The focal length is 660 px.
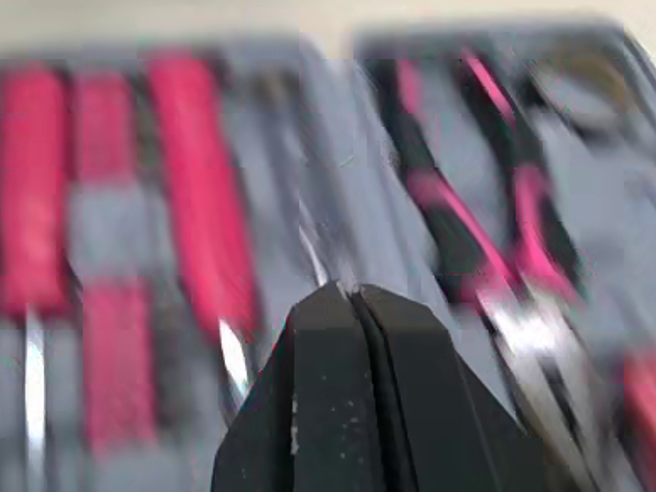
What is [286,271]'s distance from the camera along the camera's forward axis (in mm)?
197

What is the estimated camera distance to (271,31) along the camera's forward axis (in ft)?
0.85

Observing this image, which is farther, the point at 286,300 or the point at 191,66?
the point at 191,66

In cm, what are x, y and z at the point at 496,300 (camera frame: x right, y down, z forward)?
(4.9, 1.6, 19.6)

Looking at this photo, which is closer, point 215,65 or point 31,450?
point 31,450

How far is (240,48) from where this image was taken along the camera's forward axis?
9.05 inches

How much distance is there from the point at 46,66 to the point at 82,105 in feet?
0.07

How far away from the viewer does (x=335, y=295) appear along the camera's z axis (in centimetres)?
8.6

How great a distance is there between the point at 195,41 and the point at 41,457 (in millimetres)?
144

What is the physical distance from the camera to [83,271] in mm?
183

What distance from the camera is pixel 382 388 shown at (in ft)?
0.23

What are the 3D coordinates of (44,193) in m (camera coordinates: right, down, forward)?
(-0.084, -0.016, 0.194)

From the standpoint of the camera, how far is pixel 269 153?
0.723 ft

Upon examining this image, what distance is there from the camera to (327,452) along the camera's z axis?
0.201ft

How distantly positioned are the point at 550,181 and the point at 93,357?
6.04 inches

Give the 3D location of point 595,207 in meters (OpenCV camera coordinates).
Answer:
(0.089, -0.013, 0.223)

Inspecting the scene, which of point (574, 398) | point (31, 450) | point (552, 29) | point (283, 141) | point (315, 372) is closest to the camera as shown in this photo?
point (315, 372)

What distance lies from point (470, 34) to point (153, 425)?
0.581ft

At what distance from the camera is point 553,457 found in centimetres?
17.6

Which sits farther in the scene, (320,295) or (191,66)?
(191,66)

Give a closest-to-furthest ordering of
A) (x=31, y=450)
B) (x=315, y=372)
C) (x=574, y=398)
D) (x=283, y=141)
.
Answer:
(x=315, y=372)
(x=31, y=450)
(x=574, y=398)
(x=283, y=141)

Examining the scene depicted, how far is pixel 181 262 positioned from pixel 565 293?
0.11 metres

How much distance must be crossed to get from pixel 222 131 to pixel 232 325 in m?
0.07
